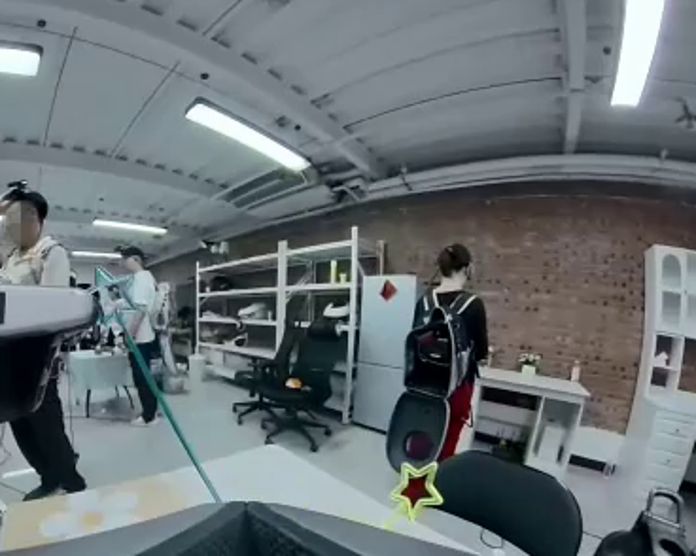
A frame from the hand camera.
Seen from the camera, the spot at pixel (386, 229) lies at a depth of 348cm.
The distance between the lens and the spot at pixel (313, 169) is 331cm.
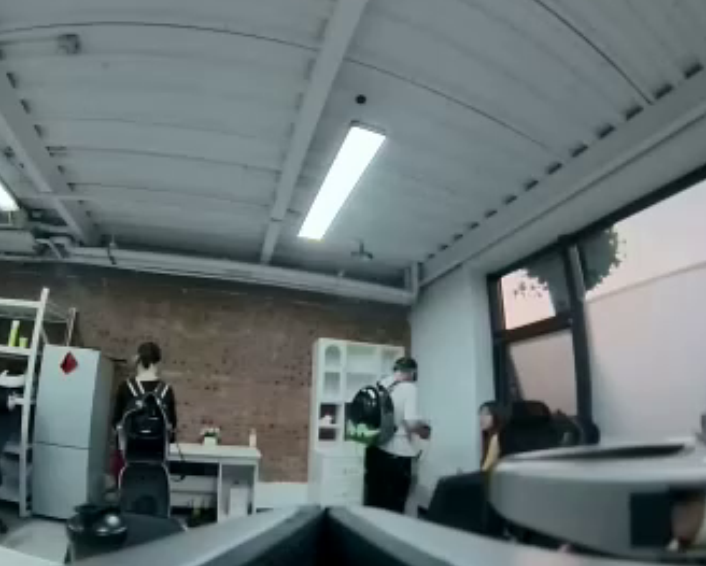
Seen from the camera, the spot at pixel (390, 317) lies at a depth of 398cm.
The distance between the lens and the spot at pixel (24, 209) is 224cm.
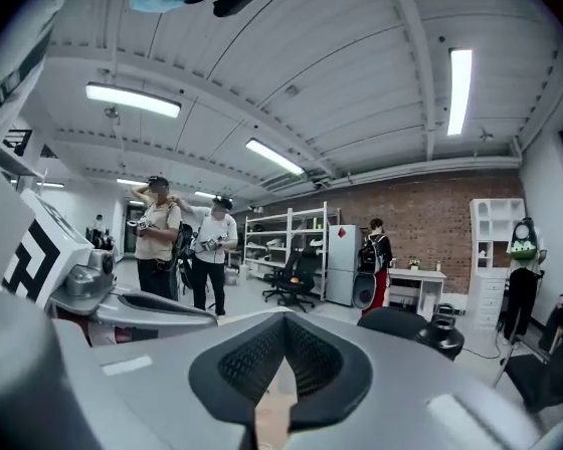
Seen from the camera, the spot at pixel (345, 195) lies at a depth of 328cm.
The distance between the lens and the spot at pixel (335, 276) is 261cm.
